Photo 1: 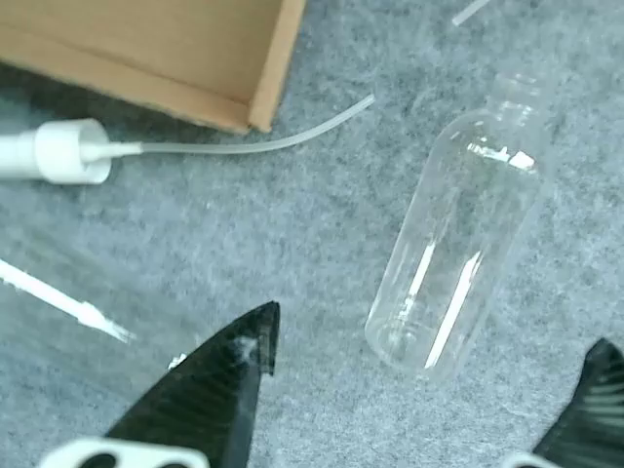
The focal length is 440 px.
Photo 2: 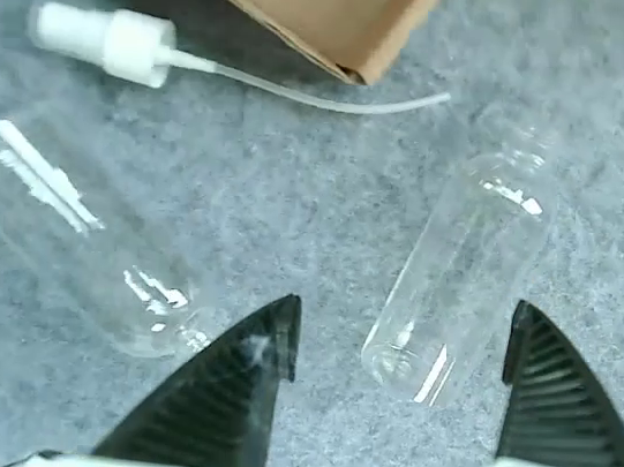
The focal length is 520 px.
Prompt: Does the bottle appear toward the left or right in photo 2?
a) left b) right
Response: b

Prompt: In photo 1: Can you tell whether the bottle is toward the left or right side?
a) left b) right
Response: b

